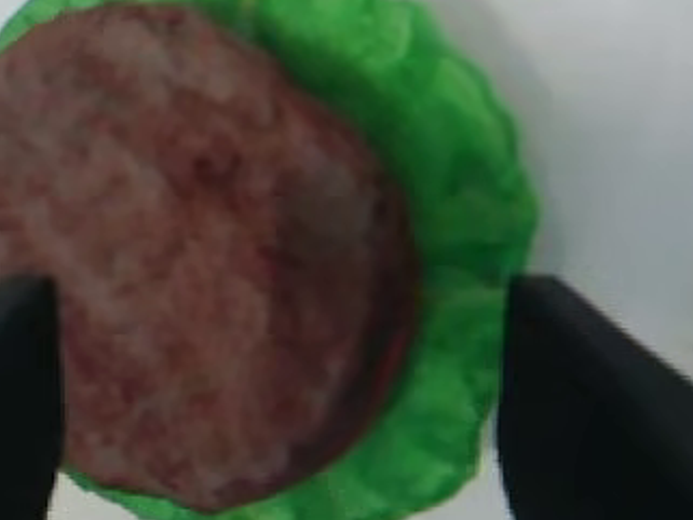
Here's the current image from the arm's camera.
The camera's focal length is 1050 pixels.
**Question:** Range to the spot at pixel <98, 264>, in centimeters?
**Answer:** 17.0 centimeters

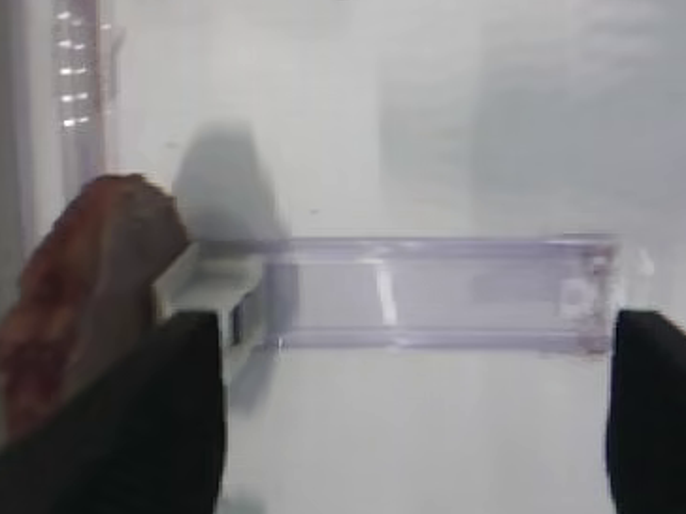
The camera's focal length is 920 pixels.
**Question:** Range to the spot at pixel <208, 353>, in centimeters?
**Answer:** 11.5 centimeters

